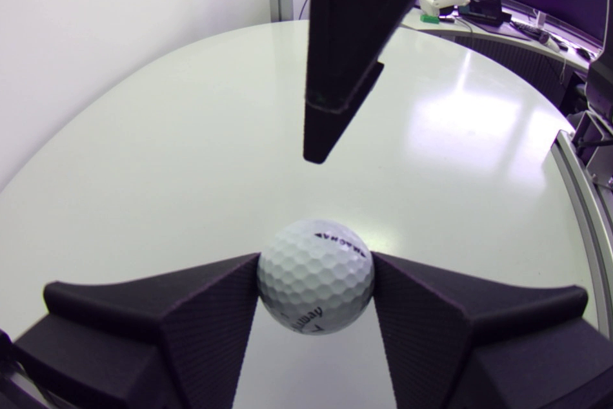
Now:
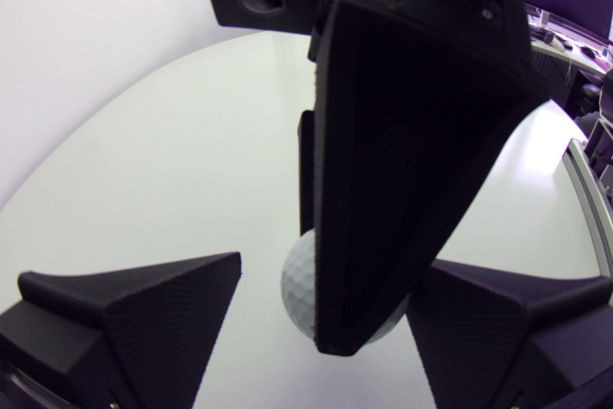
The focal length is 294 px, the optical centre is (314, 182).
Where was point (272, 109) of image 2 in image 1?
[270, 96]
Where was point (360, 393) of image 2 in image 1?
[352, 361]
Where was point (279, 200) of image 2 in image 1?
[276, 179]
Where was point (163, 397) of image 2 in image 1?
on the gripper
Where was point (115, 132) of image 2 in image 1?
[116, 117]
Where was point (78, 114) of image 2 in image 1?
[79, 99]
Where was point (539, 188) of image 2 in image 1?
[527, 176]
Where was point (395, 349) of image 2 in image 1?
hidden
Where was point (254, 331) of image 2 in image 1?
hidden
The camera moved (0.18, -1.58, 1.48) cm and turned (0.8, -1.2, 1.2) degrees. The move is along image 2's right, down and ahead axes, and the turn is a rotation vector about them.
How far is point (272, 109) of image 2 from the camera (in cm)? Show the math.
In image 1: (270, 96)
Lens distortion: small
With the camera's turn undone = (270, 96) rotated by (-0.8, 1.2, -1.2) degrees = (275, 102)
Parallax in y = 102 - 109 = -7 px, too small to triangulate
Depth ≈ 43.1 cm
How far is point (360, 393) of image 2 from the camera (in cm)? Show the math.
In image 1: (352, 361)
Lens distortion: too large to triangulate
Depth ≈ 16.1 cm
